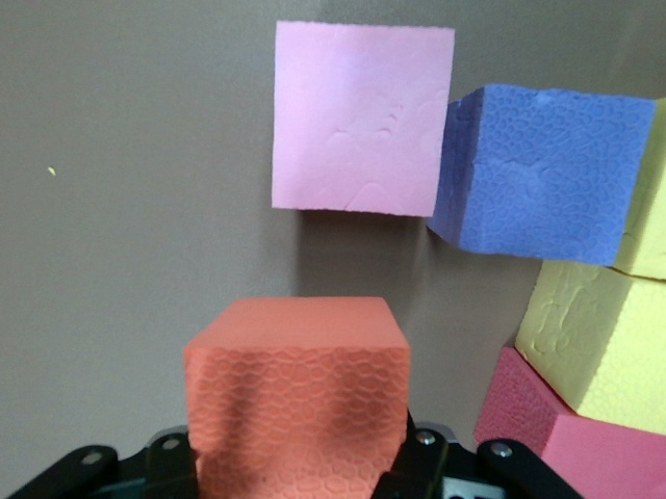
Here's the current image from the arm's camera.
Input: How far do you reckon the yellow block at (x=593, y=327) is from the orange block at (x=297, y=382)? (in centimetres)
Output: Roughly 12.7 cm in a straight line.
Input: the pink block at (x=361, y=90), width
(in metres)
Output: Maybe 0.057 m.
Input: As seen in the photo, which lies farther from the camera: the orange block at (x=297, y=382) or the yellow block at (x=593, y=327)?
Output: The yellow block is more distant.
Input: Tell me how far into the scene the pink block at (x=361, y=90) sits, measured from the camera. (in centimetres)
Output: About 13.2 cm from the camera.
